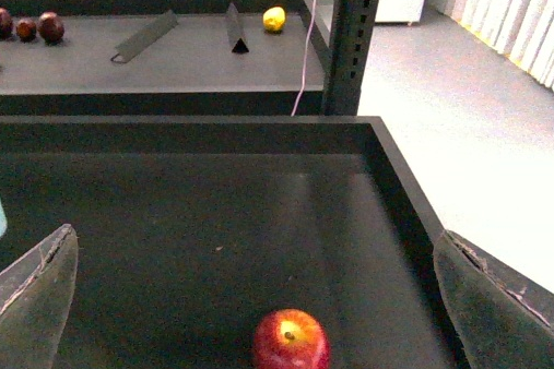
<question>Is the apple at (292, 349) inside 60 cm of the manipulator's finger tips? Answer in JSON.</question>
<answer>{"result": true}</answer>
